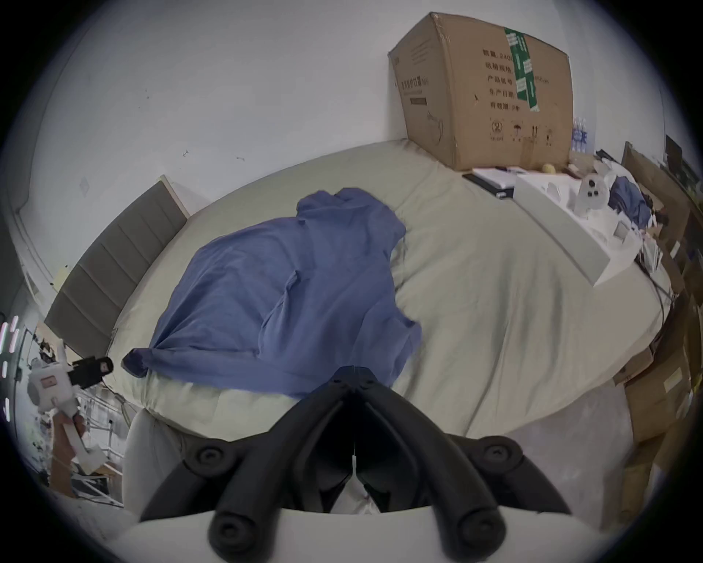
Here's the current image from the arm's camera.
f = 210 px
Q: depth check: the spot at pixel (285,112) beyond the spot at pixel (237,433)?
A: yep
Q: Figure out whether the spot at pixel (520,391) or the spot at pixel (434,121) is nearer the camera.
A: the spot at pixel (520,391)
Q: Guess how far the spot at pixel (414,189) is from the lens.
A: 46.5 cm
